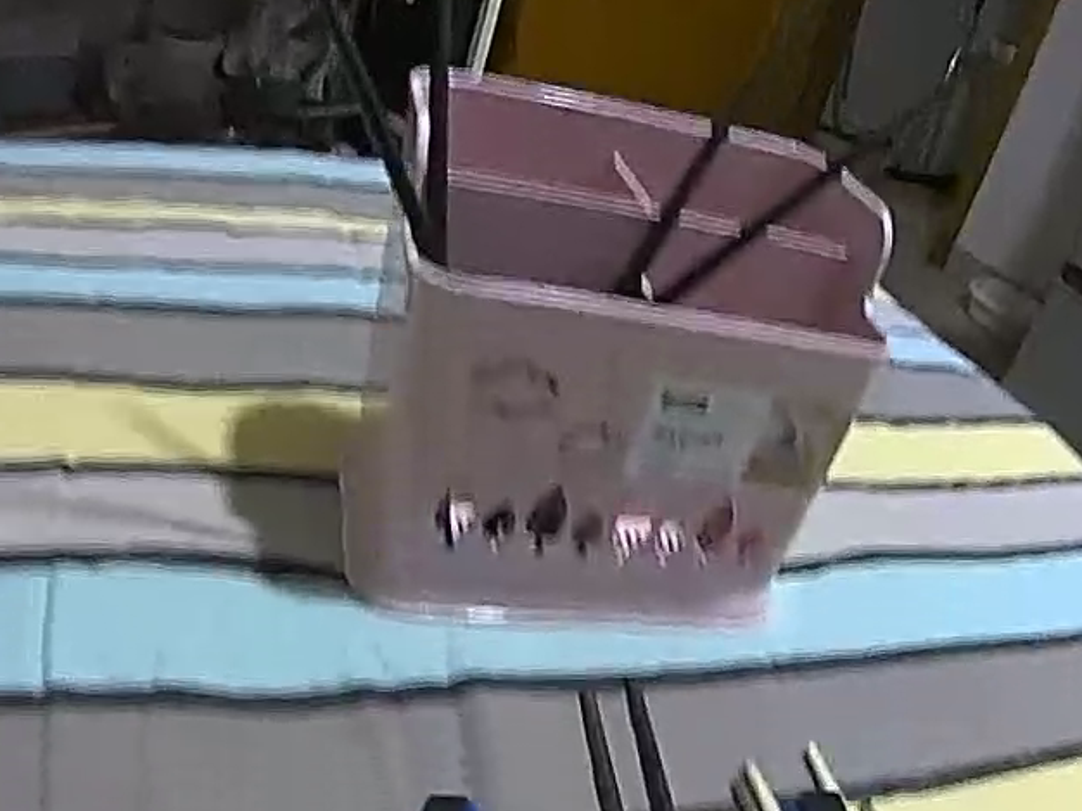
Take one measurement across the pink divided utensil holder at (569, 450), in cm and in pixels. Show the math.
True span ~ 17.1 cm
Opposite edges: (572, 614), (673, 112)
Span in the image = sqrt((673 - 572)**2 + (614 - 112)**2) = 512 px
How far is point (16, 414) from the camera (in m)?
0.328
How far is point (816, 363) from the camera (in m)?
0.299
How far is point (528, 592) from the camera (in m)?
0.329
